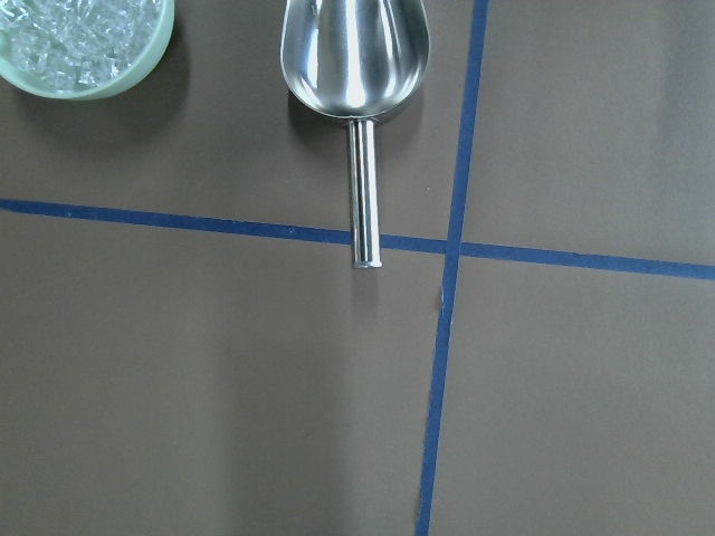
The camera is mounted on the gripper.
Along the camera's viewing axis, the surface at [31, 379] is 15.5 inches out.
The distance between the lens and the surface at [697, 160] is 14.2 inches.
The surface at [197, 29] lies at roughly 14.8 inches from the camera.
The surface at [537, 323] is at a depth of 14.6 inches.
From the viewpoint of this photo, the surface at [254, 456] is 15.2 inches away.
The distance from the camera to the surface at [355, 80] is 13.6 inches.
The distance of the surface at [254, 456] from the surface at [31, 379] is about 7.1 inches.
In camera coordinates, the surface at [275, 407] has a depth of 15.1 inches.
